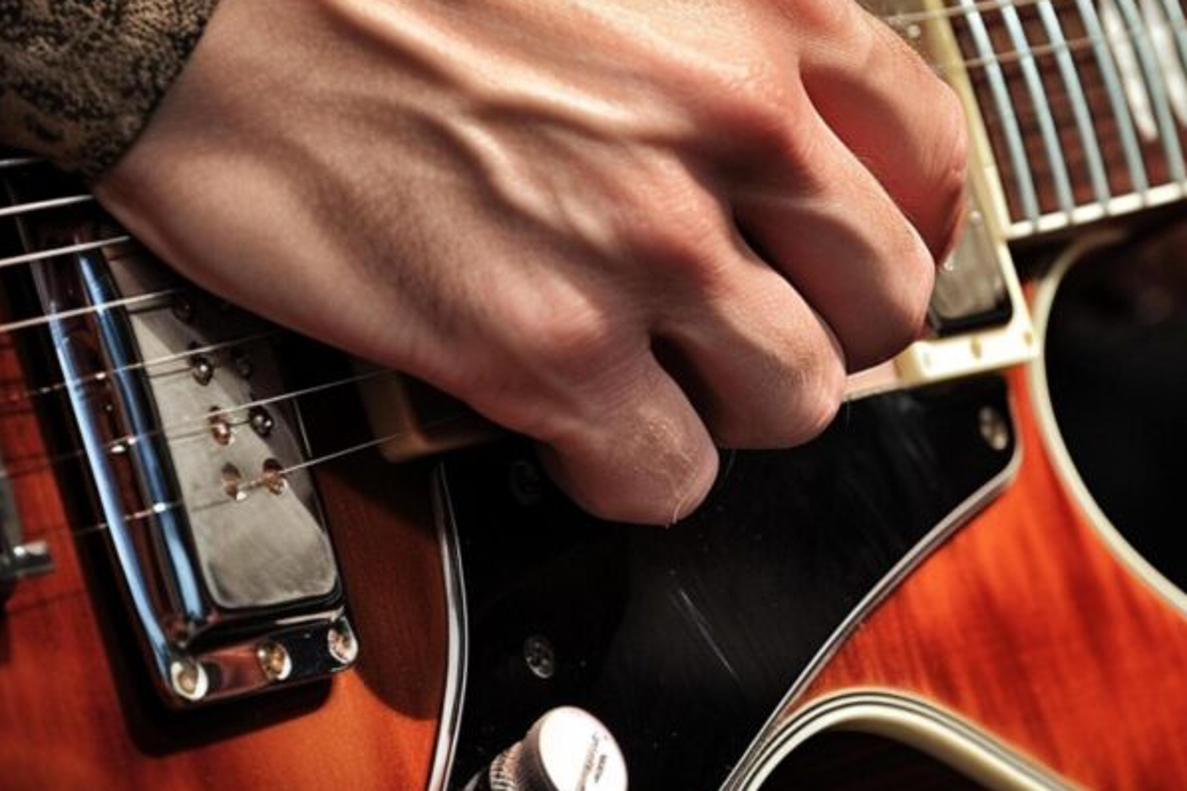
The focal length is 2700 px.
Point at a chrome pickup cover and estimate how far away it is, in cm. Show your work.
Pixel: (195, 477)
Edges: (92, 229), (277, 682)
Size in the image = sqrt((277 - 92)^2 + (682 - 229)^2) = 489 px
Actual size: about 7.5 cm
Distance from the camera = focal length * actual size / size in the image = 2700 * 7.5 / 489 = 41.4 cm
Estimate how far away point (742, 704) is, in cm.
45.6
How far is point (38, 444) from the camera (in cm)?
41.1
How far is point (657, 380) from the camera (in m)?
0.422
